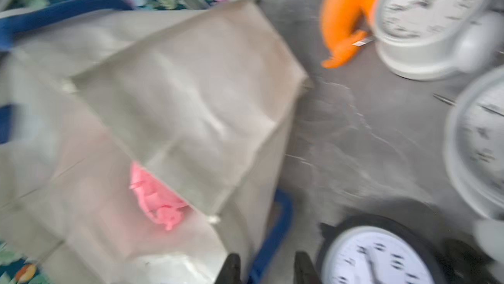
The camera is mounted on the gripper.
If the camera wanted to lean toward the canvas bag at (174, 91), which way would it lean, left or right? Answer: left
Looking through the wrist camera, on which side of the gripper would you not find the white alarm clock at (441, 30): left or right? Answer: left
